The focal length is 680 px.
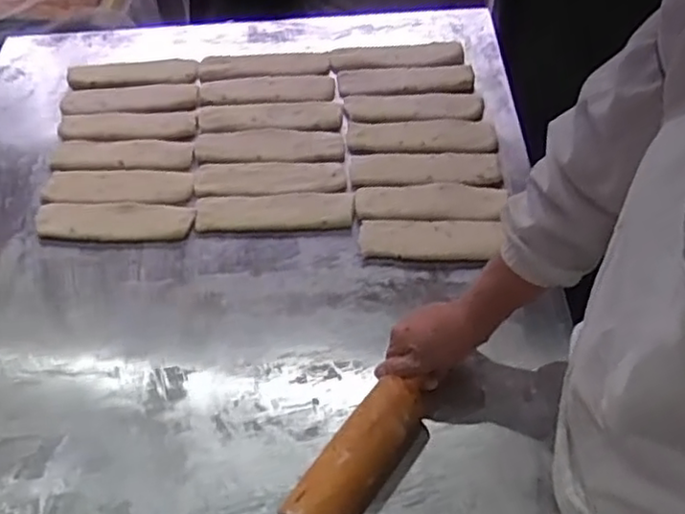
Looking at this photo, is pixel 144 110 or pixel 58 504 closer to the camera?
pixel 58 504

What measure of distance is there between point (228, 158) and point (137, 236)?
0.544 feet

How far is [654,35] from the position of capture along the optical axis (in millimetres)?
423

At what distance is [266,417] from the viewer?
28.16 inches

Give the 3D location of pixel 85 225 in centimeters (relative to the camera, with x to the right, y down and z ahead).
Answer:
(-33.4, -4.1, 89.0)

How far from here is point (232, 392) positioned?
0.732 metres

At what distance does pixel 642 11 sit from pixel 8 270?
120.5 cm

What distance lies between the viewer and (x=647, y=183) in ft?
1.175

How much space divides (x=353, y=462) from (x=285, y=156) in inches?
18.28

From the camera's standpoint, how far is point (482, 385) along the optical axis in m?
0.709

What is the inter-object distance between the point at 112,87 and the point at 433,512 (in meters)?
0.783

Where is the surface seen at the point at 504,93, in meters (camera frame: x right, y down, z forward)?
(0.234, -0.236, 0.990)

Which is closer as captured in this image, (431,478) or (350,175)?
(431,478)

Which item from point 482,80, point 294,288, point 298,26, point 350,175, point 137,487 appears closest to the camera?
point 137,487

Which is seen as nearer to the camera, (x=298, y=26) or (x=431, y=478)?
(x=431, y=478)

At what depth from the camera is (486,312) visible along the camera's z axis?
2.112 feet

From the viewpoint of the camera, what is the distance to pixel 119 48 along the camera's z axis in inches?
43.86

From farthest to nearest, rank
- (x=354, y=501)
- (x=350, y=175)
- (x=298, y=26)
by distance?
1. (x=298, y=26)
2. (x=350, y=175)
3. (x=354, y=501)

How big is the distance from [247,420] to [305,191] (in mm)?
321

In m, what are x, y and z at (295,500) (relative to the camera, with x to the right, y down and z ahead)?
(-0.042, 0.217, 0.611)

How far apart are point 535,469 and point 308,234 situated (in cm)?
38.1

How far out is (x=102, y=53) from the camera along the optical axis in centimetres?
111.1

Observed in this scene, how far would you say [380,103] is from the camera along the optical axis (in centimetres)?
99.0
